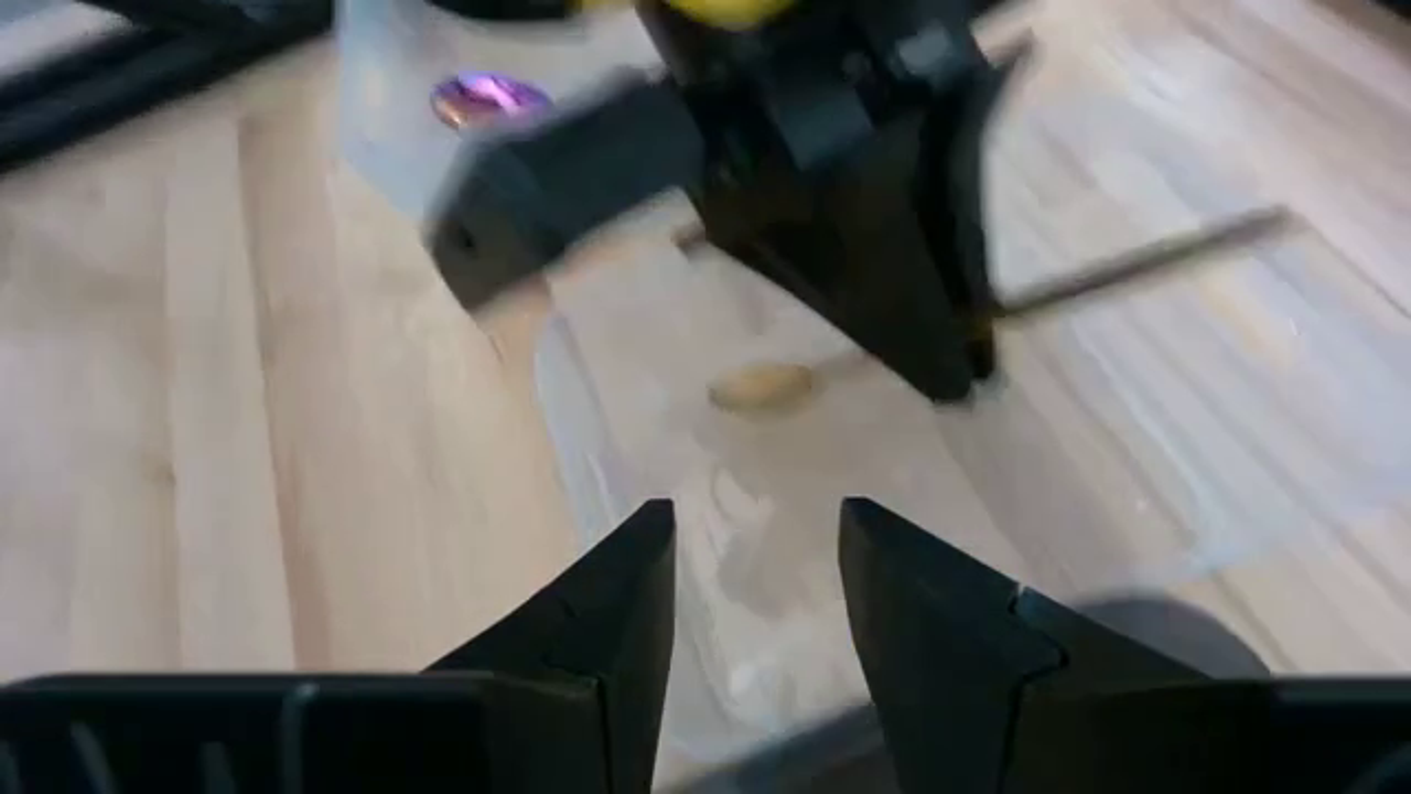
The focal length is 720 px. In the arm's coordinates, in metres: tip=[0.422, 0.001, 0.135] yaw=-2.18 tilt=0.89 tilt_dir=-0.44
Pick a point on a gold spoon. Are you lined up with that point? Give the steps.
Gold spoon: pixel (761, 384)
Where the gripper would land if lowered straight down: (818, 673)
Offset right in the image ≈ -0.015 m
Offset up in the image ≈ 0.110 m
Image right, in the arm's axes = (cos(yaw), sin(yaw)) = (cos(-2.18), sin(-2.18)) = (-0.572, -0.820)
Image up, in the arm's axes = (-sin(yaw), cos(yaw)) = (0.820, -0.572)
Move = offset right × image right + offset up × image up = -0.015 × (-0.572, -0.820) + 0.110 × (0.820, -0.572) = (0.099, -0.051) m
New position = tip + move = (0.422, 0.001) + (0.099, -0.051) = (0.521, -0.050) m
Distance to move = √(0.099² + (-0.051)²) = 0.111 m
Lined up (within 0.02 m)? 0.111 ≥ 0.02, so no
